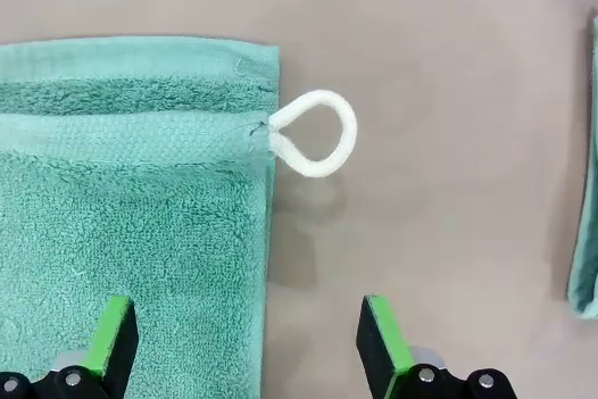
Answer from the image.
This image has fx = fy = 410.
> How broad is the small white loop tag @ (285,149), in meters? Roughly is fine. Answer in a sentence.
The estimated width of the small white loop tag @ (285,149) is 0.03m.
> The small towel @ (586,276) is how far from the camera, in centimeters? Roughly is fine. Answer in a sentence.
The distance from the camera to the small towel @ (586,276) is 16cm.
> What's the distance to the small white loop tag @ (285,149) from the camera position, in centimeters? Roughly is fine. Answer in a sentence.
The small white loop tag @ (285,149) is at a depth of 16cm.
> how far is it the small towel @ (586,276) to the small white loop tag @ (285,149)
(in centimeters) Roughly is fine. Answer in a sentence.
From the small towel @ (586,276) to the small white loop tag @ (285,149) it is 18cm.
